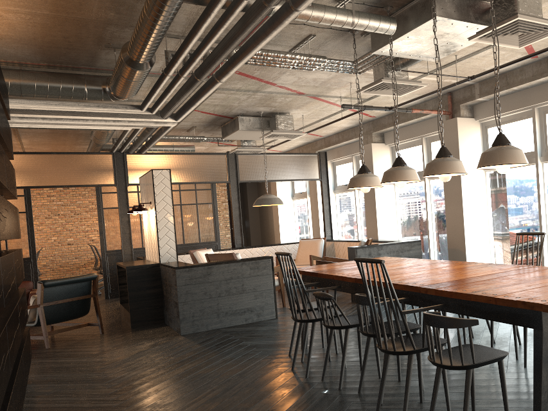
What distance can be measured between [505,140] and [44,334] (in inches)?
235

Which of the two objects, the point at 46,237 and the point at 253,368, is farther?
the point at 46,237

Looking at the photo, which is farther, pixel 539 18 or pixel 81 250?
pixel 81 250

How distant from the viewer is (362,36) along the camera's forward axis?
18.0 feet

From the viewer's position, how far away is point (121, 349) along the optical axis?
6.60 metres

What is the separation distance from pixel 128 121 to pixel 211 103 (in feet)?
4.01

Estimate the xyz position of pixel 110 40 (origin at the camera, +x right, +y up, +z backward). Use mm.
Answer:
(-1446, 1546, -5781)

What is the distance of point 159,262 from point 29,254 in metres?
4.29

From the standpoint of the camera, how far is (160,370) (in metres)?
5.37

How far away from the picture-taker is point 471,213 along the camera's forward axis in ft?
25.5

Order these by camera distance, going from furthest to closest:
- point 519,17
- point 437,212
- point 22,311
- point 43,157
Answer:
point 43,157 → point 437,212 → point 22,311 → point 519,17

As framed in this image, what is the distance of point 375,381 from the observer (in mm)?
4040

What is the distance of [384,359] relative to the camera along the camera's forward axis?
11.0 feet

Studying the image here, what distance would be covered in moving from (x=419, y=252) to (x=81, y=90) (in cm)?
483

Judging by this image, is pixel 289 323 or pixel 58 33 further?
pixel 289 323

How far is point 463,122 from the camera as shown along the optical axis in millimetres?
7784

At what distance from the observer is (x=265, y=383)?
4.45 m

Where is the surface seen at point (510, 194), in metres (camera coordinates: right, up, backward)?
(3.45, 0.19, -7.43)

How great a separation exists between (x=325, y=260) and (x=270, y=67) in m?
3.60

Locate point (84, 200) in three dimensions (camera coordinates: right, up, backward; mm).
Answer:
(-4473, 109, -15394)

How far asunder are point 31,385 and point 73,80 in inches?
122

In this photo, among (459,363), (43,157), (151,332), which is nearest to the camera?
(459,363)

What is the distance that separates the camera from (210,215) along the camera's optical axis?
41.1 ft
